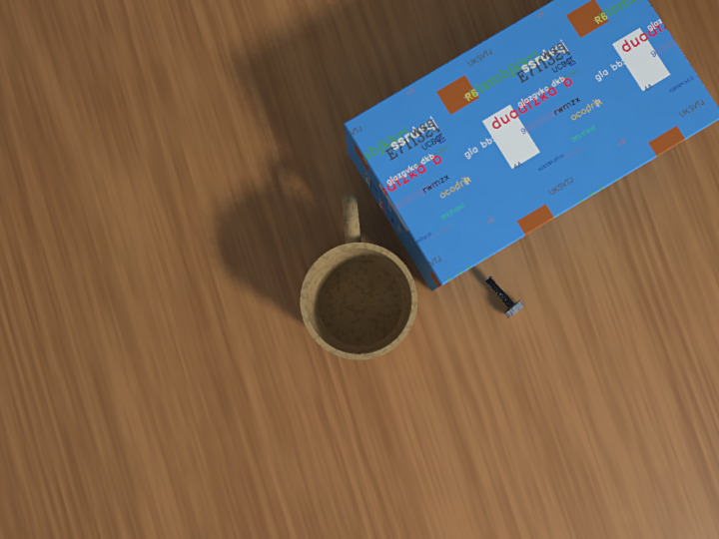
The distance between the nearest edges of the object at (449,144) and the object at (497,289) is 11 mm.
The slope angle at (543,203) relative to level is 0 deg.
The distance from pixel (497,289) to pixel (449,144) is 114 mm.
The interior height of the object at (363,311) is 56 mm.
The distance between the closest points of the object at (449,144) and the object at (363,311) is 11 mm.
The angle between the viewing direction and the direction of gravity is 5 deg.
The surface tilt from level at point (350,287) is 0 deg.
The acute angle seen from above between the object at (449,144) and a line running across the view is 31 deg.
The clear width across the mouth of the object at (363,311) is 65 mm.
